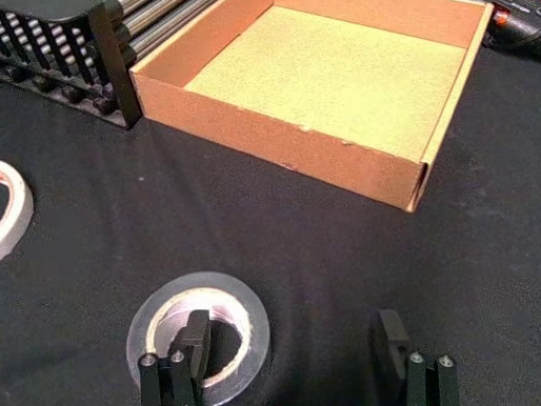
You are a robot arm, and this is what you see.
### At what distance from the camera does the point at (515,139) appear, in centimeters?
About 27.4 cm

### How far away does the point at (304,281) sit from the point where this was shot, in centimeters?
About 21.4 cm

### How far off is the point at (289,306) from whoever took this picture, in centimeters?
About 20.5 cm

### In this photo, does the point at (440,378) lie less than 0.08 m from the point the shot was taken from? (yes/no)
No

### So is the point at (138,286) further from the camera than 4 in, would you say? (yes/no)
Yes

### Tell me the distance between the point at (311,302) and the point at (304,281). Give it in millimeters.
About 12 mm

